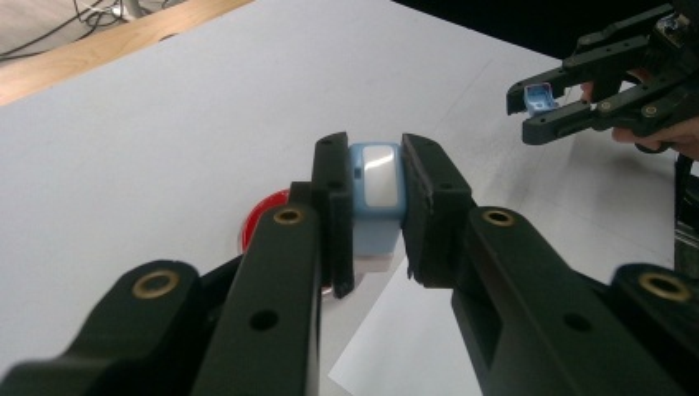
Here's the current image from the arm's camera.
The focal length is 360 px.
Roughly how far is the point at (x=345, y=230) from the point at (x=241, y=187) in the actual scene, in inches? Approx. 7.4 in.
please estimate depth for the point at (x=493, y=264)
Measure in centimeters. Approx. 6.6 cm.
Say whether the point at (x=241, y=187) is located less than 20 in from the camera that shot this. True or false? True.
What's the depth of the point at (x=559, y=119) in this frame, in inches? Approx. 8.9 in.
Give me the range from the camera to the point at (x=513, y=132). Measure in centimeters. Approx. 33.2 cm.
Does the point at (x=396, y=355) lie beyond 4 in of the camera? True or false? True.
